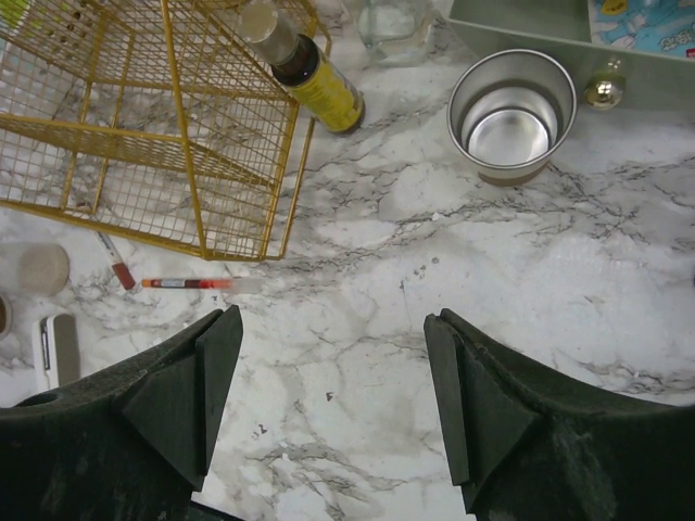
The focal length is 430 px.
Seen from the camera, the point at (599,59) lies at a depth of 10in.
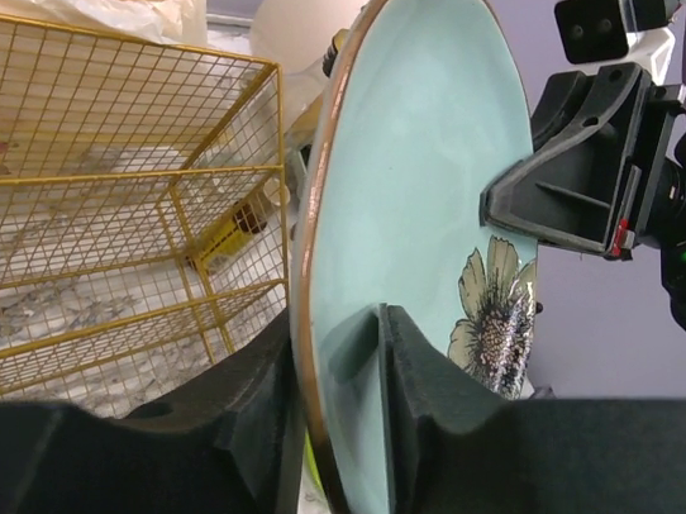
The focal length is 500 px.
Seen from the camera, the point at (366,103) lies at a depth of 5in.
